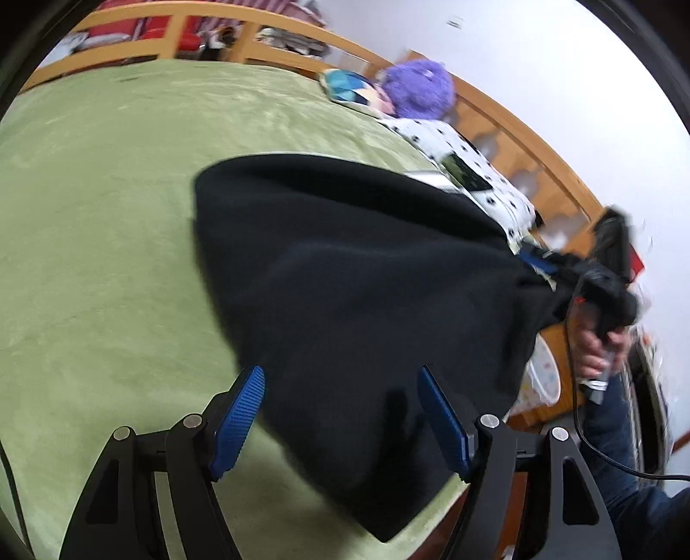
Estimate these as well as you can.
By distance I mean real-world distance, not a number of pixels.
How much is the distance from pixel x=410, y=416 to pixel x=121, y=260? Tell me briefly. Roughly 0.242 m.
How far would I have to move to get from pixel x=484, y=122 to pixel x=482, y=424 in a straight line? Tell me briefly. Straight line: 1.317 m.
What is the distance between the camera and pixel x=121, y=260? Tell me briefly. Roughly 0.162 m.
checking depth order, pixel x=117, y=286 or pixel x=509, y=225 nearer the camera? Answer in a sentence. It's pixel x=117, y=286.
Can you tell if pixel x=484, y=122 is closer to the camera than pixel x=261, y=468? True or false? False.
